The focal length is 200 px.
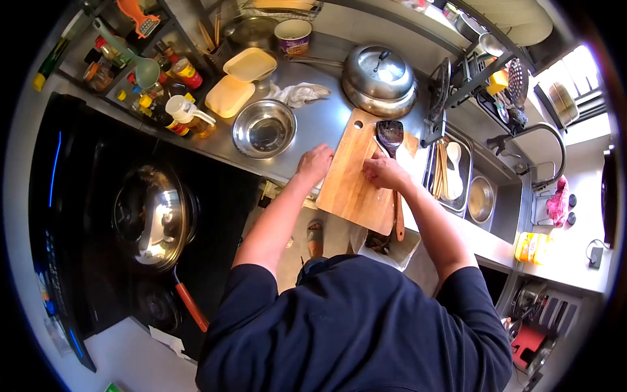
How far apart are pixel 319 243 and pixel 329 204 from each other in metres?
0.800

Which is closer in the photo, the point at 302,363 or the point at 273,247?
the point at 302,363

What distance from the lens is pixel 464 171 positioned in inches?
24.83

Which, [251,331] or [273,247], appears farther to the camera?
[273,247]

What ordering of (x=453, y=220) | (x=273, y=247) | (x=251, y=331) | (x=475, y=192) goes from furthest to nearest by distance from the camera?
(x=475, y=192) → (x=453, y=220) → (x=273, y=247) → (x=251, y=331)

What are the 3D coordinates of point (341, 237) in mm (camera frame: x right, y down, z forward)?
(204, 259, 1286)

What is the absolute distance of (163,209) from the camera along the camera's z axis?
43.4cm

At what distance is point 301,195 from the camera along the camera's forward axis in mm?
497

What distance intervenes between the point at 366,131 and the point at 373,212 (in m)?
0.257

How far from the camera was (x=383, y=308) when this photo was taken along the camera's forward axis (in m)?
0.245

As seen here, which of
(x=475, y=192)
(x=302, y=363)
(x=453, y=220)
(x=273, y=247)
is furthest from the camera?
(x=475, y=192)

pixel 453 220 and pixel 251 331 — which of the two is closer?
pixel 251 331

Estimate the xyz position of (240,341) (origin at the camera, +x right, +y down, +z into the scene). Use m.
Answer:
(-0.082, 0.167, 0.180)

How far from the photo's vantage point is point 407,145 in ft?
1.948

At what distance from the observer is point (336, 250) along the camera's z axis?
1271mm

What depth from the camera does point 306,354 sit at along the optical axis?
0.175 m

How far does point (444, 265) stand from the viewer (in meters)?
0.317

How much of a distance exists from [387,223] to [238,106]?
59.7 centimetres

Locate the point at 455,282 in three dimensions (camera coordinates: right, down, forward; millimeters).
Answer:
(250, 145, 258)

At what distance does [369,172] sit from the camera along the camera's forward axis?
0.562m

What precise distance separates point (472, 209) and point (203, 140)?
1282 mm

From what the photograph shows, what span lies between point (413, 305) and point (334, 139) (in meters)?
0.557

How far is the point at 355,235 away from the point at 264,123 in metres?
0.507
